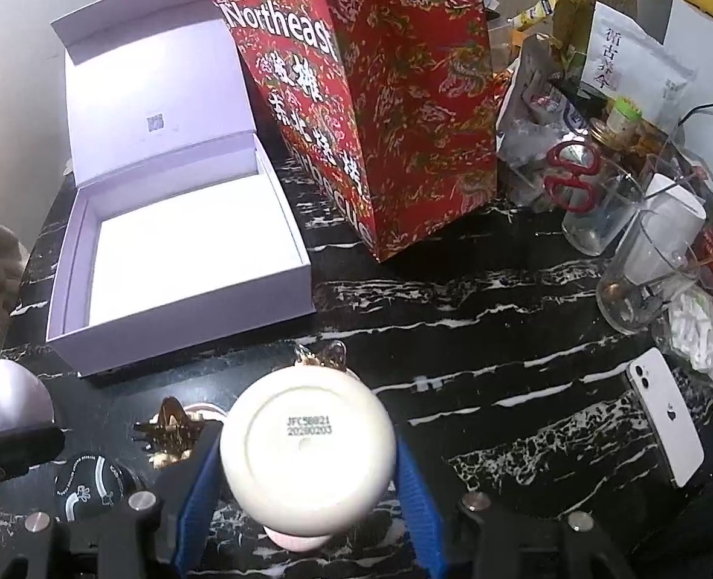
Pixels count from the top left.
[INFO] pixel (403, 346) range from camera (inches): 12
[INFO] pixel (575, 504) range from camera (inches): 9
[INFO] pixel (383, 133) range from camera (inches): 10
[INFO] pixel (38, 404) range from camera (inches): 4
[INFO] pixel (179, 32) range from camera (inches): 14
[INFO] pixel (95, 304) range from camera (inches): 12
